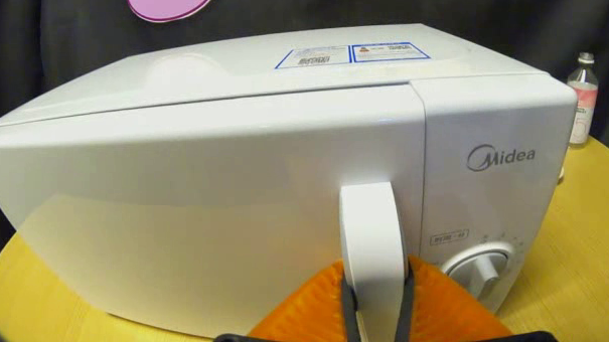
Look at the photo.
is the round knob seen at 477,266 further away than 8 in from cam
no
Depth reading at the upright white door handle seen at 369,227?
4.4 in
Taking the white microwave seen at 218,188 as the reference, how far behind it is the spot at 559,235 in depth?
6.1 in
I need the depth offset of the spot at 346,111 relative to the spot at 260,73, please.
-1.9 in
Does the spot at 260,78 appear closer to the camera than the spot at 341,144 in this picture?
no
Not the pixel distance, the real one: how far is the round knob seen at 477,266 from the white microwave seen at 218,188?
5.3 in
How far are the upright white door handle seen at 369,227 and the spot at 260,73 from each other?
4.0 in
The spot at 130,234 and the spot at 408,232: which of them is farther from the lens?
the spot at 130,234
